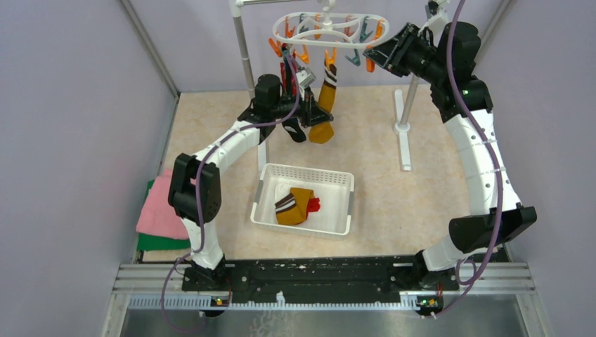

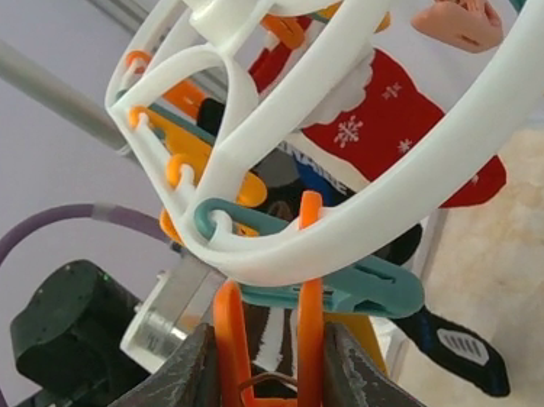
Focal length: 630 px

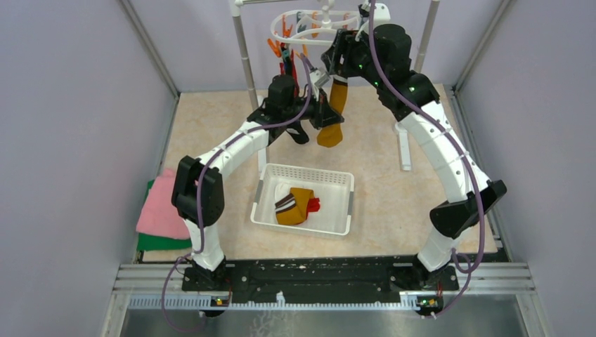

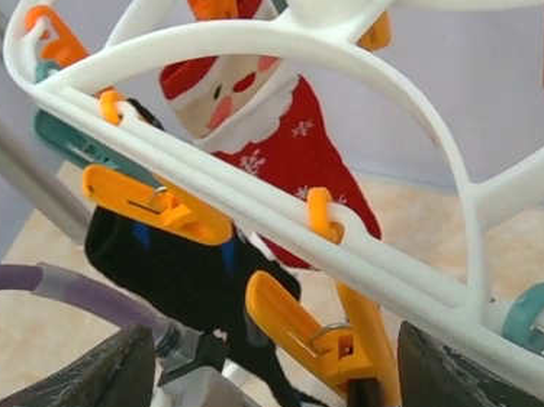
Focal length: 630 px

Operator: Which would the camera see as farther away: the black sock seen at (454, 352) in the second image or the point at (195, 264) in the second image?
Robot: The black sock seen at (454, 352) in the second image
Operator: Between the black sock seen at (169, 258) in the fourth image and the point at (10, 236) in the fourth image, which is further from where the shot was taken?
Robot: The point at (10, 236) in the fourth image
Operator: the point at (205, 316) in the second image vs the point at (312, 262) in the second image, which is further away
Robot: The point at (205, 316) in the second image
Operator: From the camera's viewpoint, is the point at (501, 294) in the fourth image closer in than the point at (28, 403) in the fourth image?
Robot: No
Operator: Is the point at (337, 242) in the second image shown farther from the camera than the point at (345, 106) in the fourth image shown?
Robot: No
